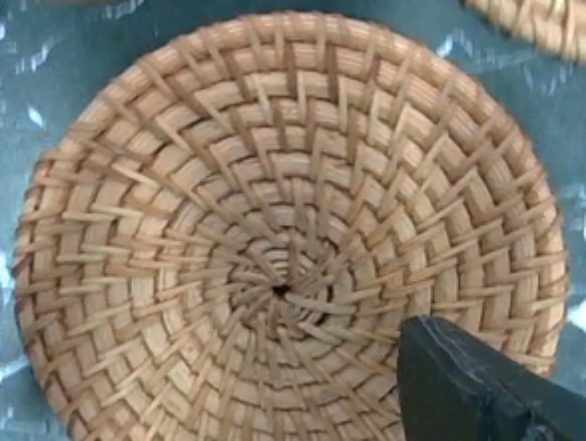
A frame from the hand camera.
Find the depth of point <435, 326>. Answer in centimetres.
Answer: 13.7 centimetres
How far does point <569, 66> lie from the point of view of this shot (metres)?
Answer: 0.151 metres
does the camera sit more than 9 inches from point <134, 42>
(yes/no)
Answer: no
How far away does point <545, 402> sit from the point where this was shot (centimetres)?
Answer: 10.0 centimetres
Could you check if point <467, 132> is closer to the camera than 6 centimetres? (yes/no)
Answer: no
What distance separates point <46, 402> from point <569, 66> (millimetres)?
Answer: 124 millimetres
